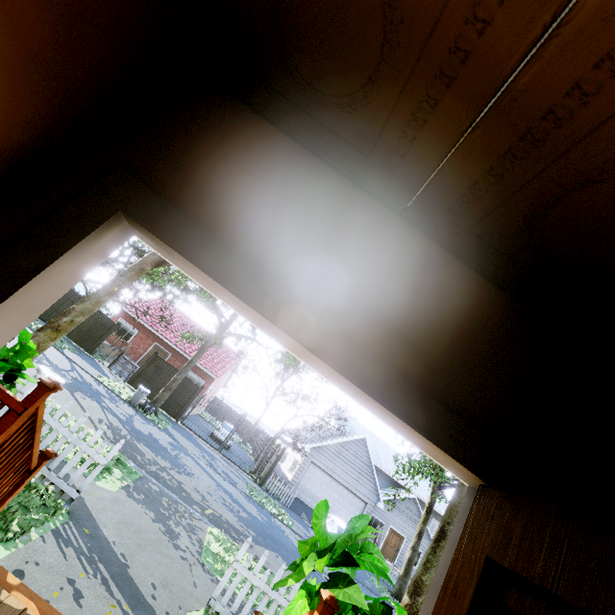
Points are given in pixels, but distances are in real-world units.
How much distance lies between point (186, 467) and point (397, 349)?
14.0 metres

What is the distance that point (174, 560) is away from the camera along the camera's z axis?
18.8 ft

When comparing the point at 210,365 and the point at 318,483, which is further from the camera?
the point at 210,365

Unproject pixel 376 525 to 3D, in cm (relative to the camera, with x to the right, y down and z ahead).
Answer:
(582, 1843, 2603)

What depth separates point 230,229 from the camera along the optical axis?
1.06m

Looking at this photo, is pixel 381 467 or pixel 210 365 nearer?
pixel 210 365

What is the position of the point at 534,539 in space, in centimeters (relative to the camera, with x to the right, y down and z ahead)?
(50, 51, 68)

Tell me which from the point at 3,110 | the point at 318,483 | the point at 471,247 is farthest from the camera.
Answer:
the point at 318,483

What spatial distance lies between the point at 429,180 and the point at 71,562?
5.90m

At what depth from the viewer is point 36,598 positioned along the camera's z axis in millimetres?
2312

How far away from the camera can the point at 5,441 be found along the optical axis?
2.51 m

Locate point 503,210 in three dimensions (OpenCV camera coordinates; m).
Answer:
(0.63, -0.31, 0.99)

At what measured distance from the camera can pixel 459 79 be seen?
2.61 feet

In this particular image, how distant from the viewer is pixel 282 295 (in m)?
1.01

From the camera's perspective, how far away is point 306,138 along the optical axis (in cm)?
123

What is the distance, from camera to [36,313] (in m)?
0.97

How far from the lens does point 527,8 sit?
2.09 feet

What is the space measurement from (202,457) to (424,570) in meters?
11.6

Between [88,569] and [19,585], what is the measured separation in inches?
94.2

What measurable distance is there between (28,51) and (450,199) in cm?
125

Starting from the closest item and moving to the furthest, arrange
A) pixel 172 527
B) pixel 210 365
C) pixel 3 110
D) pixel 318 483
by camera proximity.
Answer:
pixel 3 110, pixel 172 527, pixel 318 483, pixel 210 365

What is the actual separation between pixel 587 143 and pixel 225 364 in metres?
28.9

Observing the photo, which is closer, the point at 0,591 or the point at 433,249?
the point at 433,249
